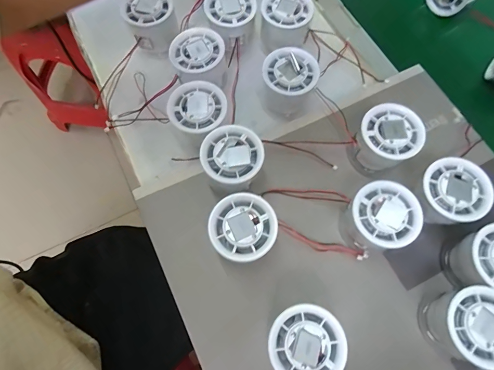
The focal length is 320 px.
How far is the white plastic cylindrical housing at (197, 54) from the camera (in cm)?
34.7
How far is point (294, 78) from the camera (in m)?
0.32
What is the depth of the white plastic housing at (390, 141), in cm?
31.8
